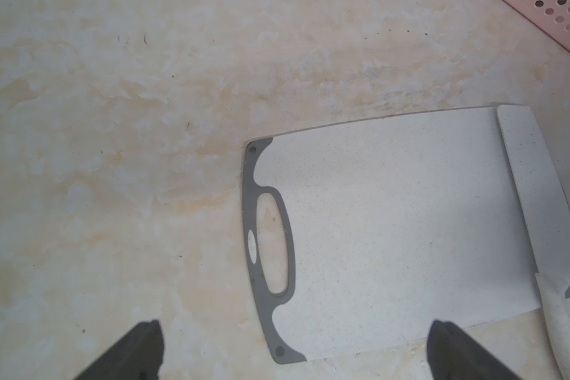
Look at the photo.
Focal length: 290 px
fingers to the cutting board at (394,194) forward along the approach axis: 18.2cm
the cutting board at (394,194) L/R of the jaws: right
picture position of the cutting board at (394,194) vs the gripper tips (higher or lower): higher
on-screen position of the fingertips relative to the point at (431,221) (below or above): below
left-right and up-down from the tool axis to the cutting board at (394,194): right 11.4cm, down 7.2cm
